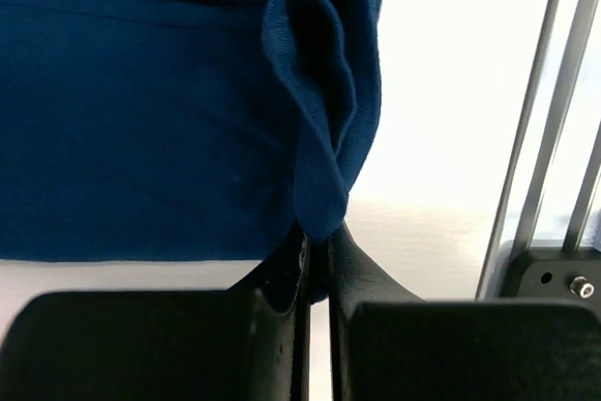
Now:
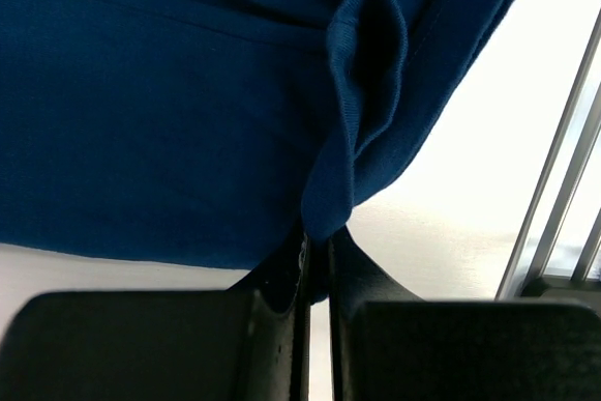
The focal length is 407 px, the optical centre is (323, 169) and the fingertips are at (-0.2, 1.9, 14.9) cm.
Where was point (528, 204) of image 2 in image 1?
[504, 176]
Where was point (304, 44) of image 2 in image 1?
[229, 24]
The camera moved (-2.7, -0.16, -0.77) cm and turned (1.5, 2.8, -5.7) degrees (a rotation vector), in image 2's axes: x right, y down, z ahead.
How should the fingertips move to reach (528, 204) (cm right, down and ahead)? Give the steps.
Match in image 1: (504, 176)
Lens distortion: small
Corrected for the turn = (504, 176) rotated by (-1.5, -2.8, 5.7) degrees = (479, 203)
Parallax in x = 479 - 528 = -49 px
Pixels from centre = 479 - 323 = 156 px
Depth = (focal length * move right - pixels from centre * move ahead) / parallax = (407 * (-2.7) - 156 * (-0.77)) / (-49) = (-1098.9 - (-120.12)) / (-49) = -978.78 / (-49) = 20.0 cm
Right of the camera = (x - centre x) * depth / focal length = (528 - 323) * 20.0 / 407 = 10.1 cm
Down from the camera = (y - centre y) * depth / focal length = (204 - 169) * 20.0 / 407 = 1.7 cm
From the fingertips = (right, down, depth) - fingertips = (10.1, 1.7, 20.0) - (-0.2, 1.9, 14.9) = (10.3, -0.2, 5.1) cm
Is that point where the fingertips would close? no
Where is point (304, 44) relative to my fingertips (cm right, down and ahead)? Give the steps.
Match in image 1: (229, 24)
Lens distortion: small
Corrected for the turn = (229, 24) rotated by (-1.5, -2.8, 5.7) degrees = (223, 25)
Parallax in x = 223 - 304 = -81 px
Pixels from centre = 223 - 323 = -100 px
Depth = (focal length * move right - pixels from centre * move ahead) / parallax = (407 * (-2.7) - (-100) * (-0.77)) / (-81) = (-1098.9 - 77) / (-81) = -1175.9 / (-81) = 14.5 cm
Right of the camera = (x - centre x) * depth / focal length = (304 - 323) * 14.5 / 407 = -0.7 cm
Down from the camera = (y - centre y) * depth / focal length = (44 - 169) * 14.5 / 407 = -4.5 cm
From the fingertips = (right, down, depth) - fingertips = (-0.7, -4.5, 14.5) - (-0.2, 1.9, 14.9) = (-0.5, -6.4, -0.4) cm
Is that point where the fingertips would close? no
